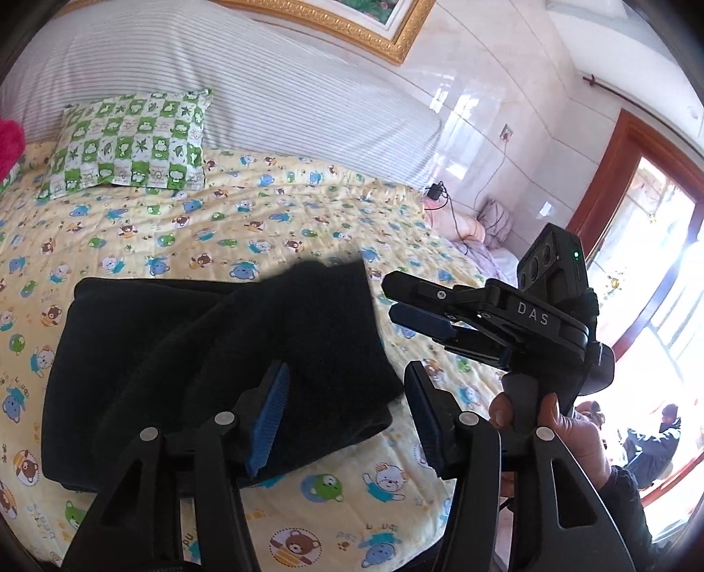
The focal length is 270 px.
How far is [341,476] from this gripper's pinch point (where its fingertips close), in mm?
96

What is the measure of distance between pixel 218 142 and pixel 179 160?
0.512 feet

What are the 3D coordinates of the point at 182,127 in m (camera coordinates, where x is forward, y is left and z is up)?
(0.362, 0.302, 0.310)

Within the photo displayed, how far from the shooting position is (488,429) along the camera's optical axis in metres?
0.066

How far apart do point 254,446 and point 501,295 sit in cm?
12.6

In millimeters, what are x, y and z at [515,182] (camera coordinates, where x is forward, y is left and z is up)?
(1360, -1065, 711)

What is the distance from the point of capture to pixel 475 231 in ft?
4.140

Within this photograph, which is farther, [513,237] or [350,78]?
[513,237]

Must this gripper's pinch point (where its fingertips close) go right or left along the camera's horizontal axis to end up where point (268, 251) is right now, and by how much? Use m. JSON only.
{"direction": "left", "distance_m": 0.102}

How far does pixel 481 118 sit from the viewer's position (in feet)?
3.123

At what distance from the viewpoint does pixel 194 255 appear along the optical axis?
297 mm

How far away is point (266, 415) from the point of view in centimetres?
8.2

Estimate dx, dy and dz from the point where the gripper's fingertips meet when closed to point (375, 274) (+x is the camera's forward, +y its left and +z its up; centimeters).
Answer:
(26.4, -4.3, 6.5)

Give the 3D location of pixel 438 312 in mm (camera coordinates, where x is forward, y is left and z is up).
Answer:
(158, -56, -10)

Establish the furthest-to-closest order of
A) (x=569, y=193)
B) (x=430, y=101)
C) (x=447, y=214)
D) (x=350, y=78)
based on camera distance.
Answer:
(x=569, y=193) > (x=447, y=214) > (x=430, y=101) > (x=350, y=78)

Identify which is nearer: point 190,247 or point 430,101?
point 190,247

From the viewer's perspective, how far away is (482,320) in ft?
0.463

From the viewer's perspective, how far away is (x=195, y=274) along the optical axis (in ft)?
0.904

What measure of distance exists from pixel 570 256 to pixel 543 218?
174.7cm

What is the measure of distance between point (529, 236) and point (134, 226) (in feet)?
6.378

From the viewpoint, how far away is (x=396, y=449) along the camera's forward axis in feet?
0.615

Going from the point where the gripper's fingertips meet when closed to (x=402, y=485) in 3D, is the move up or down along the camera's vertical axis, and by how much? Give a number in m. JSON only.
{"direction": "down", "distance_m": 0.108}

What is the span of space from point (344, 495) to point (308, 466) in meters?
0.033

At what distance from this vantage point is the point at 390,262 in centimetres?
43.7

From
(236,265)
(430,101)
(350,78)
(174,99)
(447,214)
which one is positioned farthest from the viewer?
(447,214)

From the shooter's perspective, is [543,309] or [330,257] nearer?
[543,309]

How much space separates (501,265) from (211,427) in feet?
4.833
